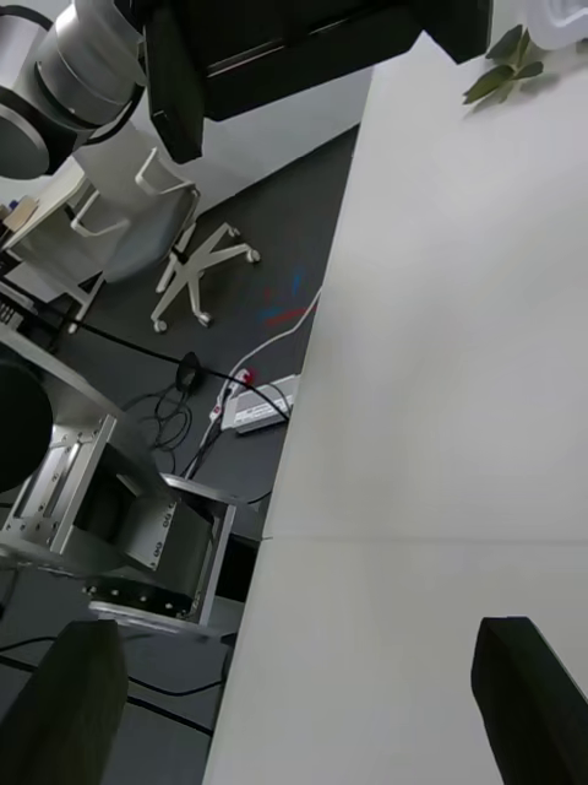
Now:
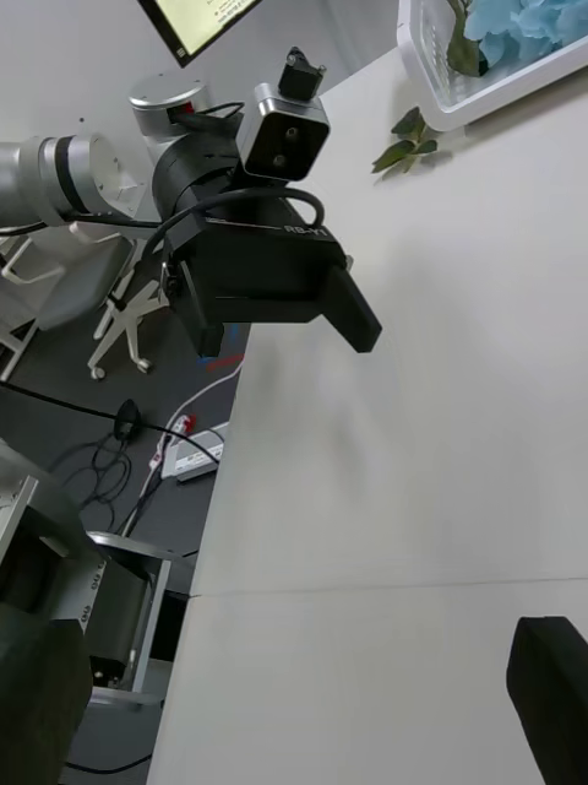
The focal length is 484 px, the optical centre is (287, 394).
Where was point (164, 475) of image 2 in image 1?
[224, 427]
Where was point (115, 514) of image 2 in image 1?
[176, 462]
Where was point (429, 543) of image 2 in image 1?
[521, 499]
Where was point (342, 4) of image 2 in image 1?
out of view
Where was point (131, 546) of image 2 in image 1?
[199, 489]
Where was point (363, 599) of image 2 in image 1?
[445, 551]
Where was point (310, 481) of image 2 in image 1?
[389, 430]
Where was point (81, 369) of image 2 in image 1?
[144, 322]
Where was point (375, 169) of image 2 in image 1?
[466, 101]
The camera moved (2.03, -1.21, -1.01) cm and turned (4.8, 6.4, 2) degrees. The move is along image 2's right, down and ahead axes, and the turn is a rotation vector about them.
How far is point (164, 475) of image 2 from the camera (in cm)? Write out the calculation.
In image 1: (224, 427)
Lens distortion: small
With the camera's turn undone = (224, 427) rotated by (-4.8, -6.4, -2) degrees = (169, 472)
Disparity in x = 169 - 164 = 5 px, too small to triangulate
Estimated depth: about 168.7 cm
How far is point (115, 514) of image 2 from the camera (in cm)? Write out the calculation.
In image 1: (176, 462)
Lens distortion: small
With the camera's turn undone = (176, 462) rotated by (-4.8, -6.4, -2) degrees = (118, 512)
Disparity in x = 118 - 115 = 3 px, too small to triangulate
Estimated depth: about 177.7 cm
